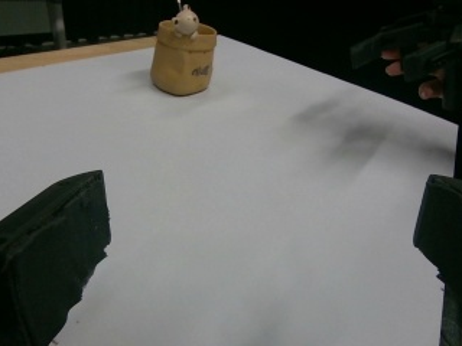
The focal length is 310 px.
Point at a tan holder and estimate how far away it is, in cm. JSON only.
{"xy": [184, 59], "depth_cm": 38.7}
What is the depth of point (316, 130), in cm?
40.7
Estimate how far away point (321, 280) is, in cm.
22.0
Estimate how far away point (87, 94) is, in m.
0.373
